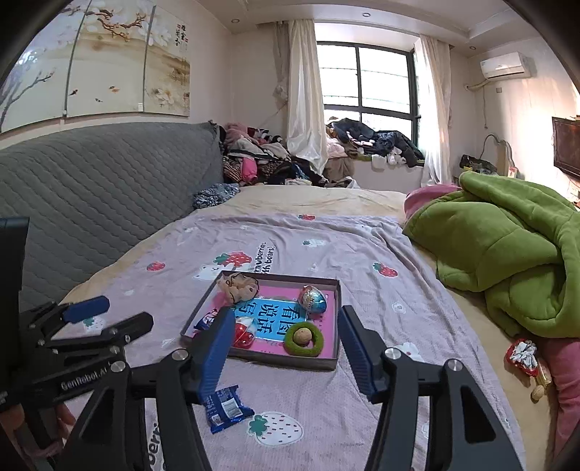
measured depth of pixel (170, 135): 111.8 cm
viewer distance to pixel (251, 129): 196.6 cm
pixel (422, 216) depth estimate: 66.8 cm
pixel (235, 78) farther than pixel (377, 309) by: 170.6 cm
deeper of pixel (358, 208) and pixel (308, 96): pixel (308, 96)
